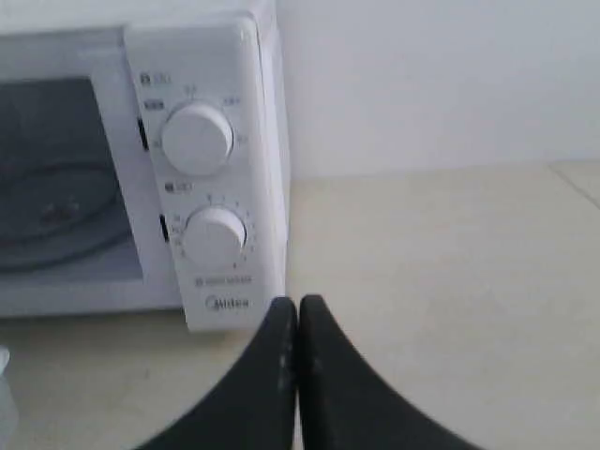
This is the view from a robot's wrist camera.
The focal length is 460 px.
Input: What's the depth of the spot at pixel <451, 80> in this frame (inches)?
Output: 24.1 inches
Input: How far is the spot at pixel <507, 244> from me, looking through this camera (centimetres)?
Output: 49.9 centimetres
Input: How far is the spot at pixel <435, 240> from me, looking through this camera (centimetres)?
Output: 51.8 centimetres
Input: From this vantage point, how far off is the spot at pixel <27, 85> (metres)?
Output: 0.351 metres
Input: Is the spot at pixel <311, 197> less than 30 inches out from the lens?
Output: Yep
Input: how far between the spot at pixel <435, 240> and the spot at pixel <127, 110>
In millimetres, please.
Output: 349 millimetres
